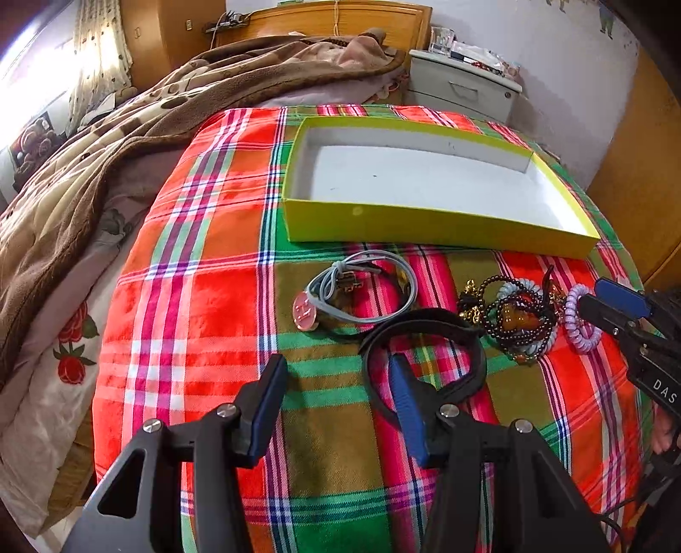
Operator: distance camera the plaid cloth at pixel column 212, row 255
Answer in a sentence. Not visible? Then just say "skip".
Robot: I'd estimate 15.7 cm.
Operator: Point to a pink disc, then give the depth in centimeters. Not visible? Then just say "skip".
Robot: column 306, row 312, 13.0 cm
Operator: Going by depth from the camera, is pixel column 180, row 437 the nearer one relative to the empty yellow box at pixel column 425, row 225? Not visible? Then just say "skip".
Robot: yes
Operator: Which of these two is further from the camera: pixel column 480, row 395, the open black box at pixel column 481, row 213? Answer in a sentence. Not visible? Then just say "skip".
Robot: skip
Operator: Depth-wise, which is further back, pixel column 476, row 351 or the white nightstand? Answer in a sentence. Not visible? Then just say "skip".
Robot: The farther one is the white nightstand.
